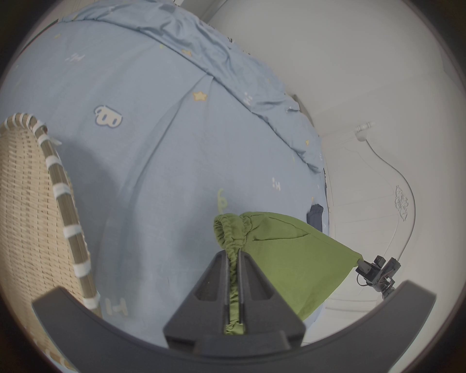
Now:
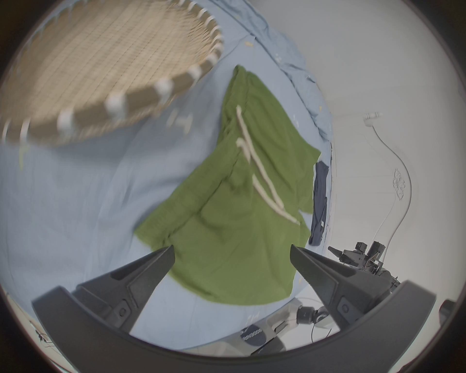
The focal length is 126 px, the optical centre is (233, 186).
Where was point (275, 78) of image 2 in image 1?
[243, 136]
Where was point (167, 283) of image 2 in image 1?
out of view
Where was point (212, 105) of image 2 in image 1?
[139, 269]
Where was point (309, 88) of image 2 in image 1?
[291, 124]
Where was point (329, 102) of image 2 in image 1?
[315, 118]
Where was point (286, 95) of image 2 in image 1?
[261, 153]
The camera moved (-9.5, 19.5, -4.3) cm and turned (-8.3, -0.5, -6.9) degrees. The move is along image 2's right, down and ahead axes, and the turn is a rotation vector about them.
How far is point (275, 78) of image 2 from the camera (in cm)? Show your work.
Same point in image 1: (243, 136)
Lens distortion: too large to triangulate
Depth by eye ≈ 32.8 cm
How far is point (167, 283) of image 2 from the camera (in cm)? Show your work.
Same point in image 1: out of view, so can't triangulate
Depth by eye ≈ 12.3 cm
